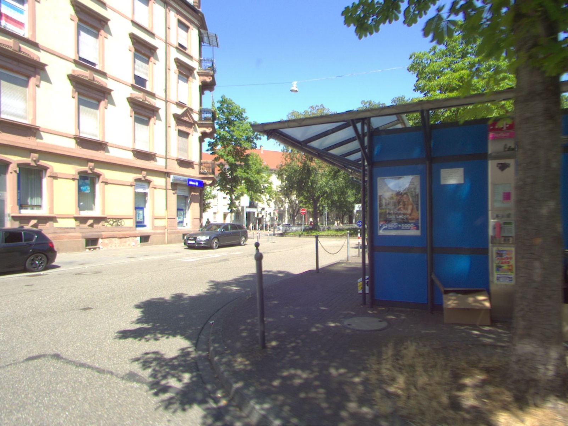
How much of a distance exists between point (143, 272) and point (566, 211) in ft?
33.0

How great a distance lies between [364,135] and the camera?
5.53 meters

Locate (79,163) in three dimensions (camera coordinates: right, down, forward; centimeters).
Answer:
(-1016, -238, 1753)

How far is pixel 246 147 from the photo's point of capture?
90.1 feet

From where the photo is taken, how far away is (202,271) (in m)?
10.5

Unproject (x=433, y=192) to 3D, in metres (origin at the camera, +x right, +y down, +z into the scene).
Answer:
(2.19, -0.29, 5.07)

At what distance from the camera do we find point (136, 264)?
42.2 feet

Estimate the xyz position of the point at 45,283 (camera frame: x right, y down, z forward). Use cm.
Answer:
(-586, 168, 864)

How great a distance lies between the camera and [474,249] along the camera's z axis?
482 cm

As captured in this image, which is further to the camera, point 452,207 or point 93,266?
point 93,266

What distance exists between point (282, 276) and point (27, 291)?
5910 millimetres

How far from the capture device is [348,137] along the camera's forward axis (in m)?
6.39

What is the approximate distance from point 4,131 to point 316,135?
15.2 m

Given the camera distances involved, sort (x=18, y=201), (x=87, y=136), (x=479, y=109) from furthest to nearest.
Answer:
(x=87, y=136) > (x=18, y=201) > (x=479, y=109)

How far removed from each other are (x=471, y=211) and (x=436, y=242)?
0.63 metres

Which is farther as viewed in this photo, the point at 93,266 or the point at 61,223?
the point at 61,223

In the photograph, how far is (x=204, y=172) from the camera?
83.7ft

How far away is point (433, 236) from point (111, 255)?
578 inches

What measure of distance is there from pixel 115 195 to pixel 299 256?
11.3 metres

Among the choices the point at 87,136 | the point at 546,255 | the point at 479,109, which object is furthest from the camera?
the point at 87,136

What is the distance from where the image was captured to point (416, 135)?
17.1ft

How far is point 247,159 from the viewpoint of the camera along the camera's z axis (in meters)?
29.4

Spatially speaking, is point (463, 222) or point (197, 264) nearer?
point (463, 222)
